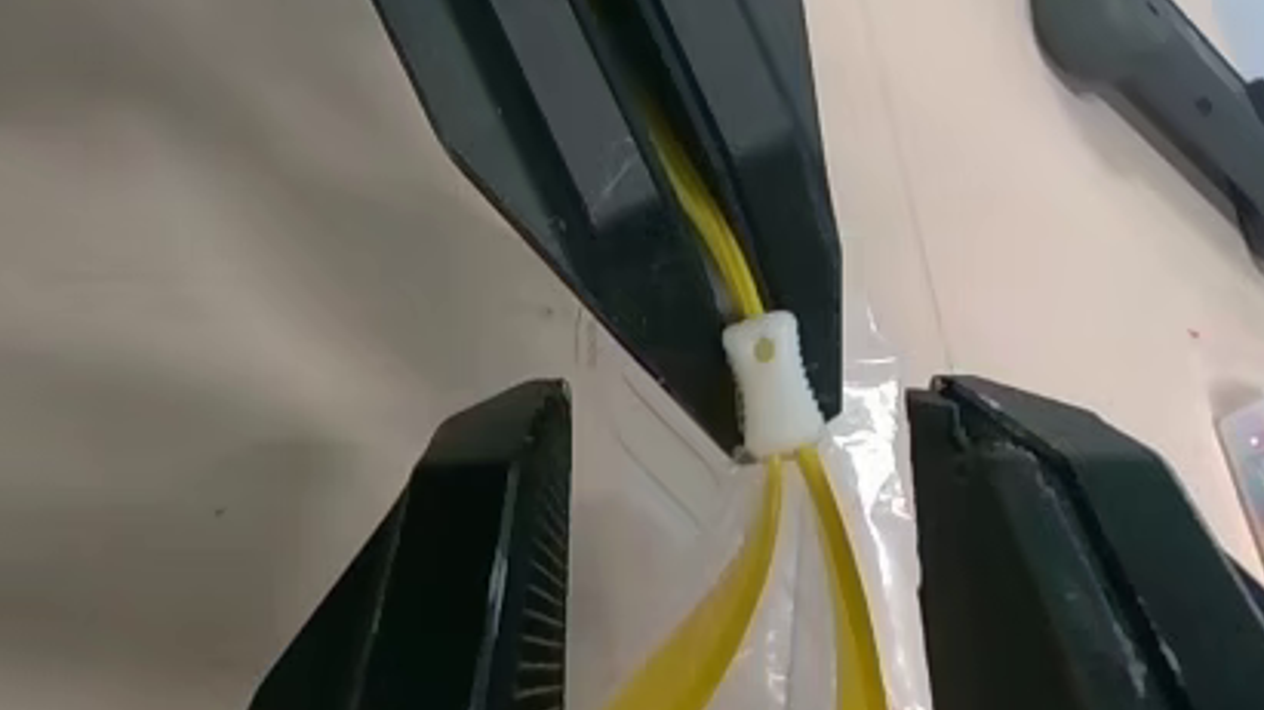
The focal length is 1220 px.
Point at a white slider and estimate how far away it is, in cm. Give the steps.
Position in the image: (773, 376)
Edge pixels: (759, 316), (788, 454)
Apparent size = √((788 − 759)² + (454 − 316)²) = 141 px
True size ≈ 1.3 cm
Depth = focal length × true size / apparent size = 1220 × 1.3 / 141 = 11.2 cm
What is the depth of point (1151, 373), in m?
0.409
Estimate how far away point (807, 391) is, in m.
0.115
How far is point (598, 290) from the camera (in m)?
0.113
